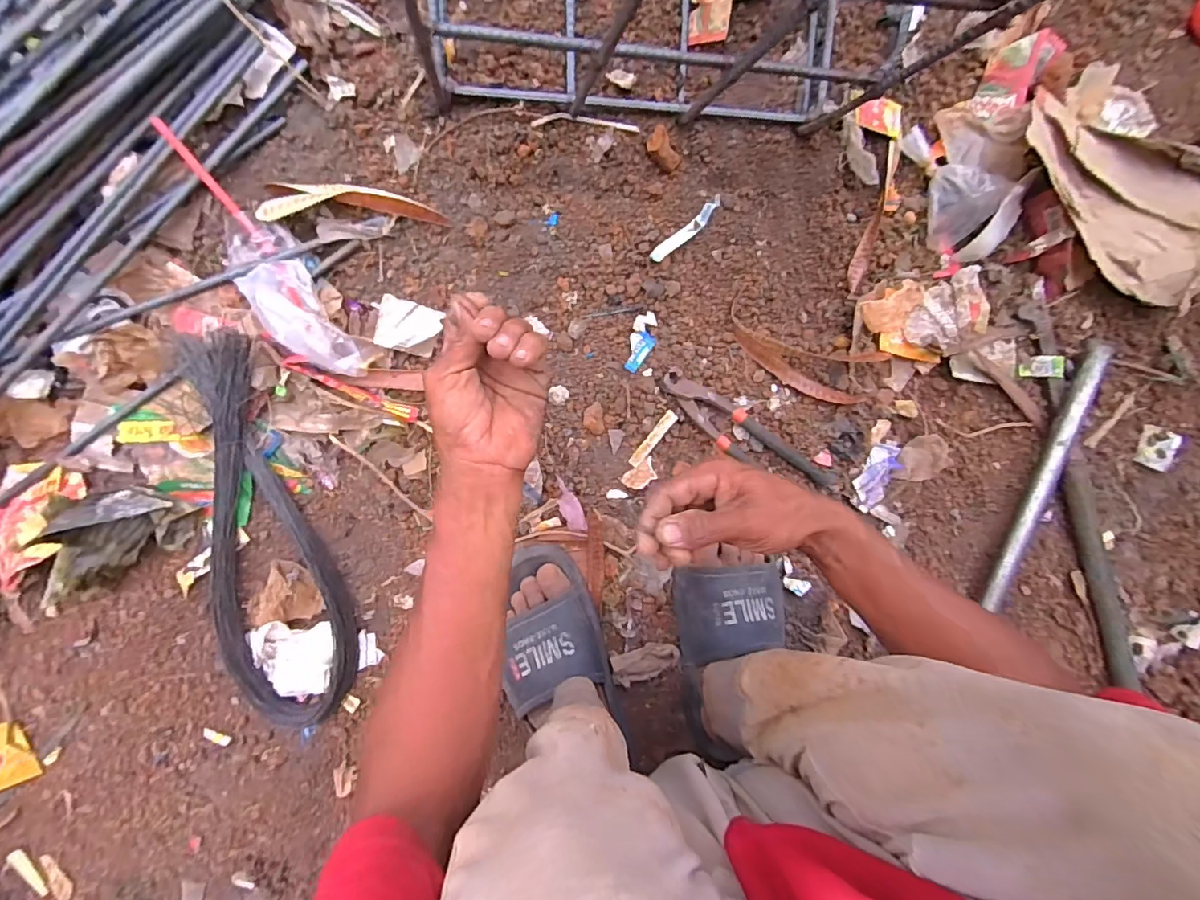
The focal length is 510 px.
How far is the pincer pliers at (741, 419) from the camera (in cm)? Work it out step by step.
Edge pixels: (668, 371), (830, 492)
Actual size across the view ≈ 21.9 cm
Size in pixels = √((830 − 668)² + (492 − 371)²) = 202 px
Distance from the camera = focal length × actual size ÷ size in pixels = 510 × 21.9 ÷ 202 = 55.3 cm
